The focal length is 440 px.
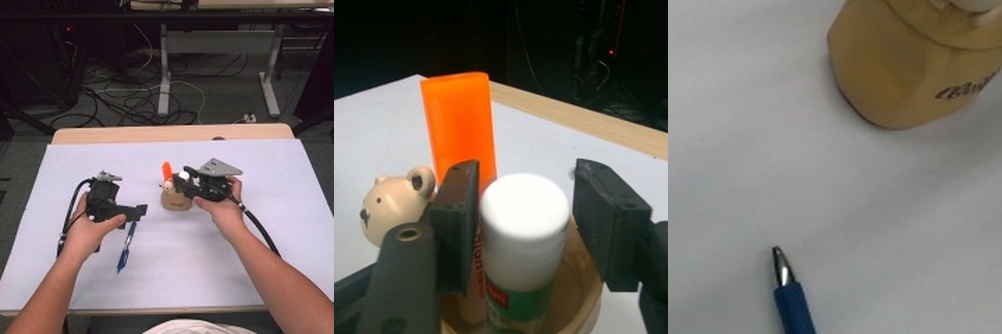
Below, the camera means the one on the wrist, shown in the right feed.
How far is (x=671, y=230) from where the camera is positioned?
172mm

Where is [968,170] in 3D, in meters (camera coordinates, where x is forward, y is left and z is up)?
(0.220, -0.066, -0.001)

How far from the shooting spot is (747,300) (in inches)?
6.61

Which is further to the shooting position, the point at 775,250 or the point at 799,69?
the point at 799,69

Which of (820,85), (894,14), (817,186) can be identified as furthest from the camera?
(820,85)

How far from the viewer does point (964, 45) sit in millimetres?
166

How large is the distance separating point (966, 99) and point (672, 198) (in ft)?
0.46

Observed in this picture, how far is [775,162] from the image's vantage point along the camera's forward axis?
19.7 cm

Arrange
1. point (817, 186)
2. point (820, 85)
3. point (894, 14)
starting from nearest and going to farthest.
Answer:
1. point (894, 14)
2. point (817, 186)
3. point (820, 85)

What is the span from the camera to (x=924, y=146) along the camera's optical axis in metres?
0.22

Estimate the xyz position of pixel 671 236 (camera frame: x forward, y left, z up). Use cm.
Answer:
(17.1, 6.6, -2.8)

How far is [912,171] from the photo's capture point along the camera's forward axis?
0.21 metres

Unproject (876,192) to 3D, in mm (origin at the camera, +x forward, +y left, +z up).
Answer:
(202, -18, -12)

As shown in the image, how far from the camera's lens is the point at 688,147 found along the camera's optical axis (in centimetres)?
18.9

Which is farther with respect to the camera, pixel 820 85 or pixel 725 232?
pixel 820 85

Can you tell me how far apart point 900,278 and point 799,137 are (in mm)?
78

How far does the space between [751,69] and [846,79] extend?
48mm

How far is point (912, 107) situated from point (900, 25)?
0.132 feet

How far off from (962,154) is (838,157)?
0.07 meters

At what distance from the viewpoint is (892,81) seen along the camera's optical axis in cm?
18.9

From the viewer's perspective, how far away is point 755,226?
0.18 m

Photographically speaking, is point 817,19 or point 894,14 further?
point 817,19

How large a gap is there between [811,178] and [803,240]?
2.9 centimetres
